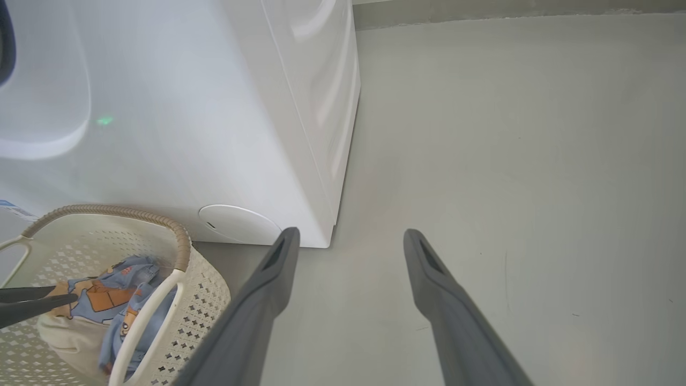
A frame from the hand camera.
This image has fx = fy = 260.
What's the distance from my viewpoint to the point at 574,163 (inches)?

15.6 in

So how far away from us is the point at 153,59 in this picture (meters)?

0.160 m

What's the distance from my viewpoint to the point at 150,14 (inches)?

5.4 in

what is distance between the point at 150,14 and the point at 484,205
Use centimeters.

40.5 cm

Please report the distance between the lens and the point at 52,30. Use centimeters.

16.5 cm

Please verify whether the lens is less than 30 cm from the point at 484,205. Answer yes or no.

no

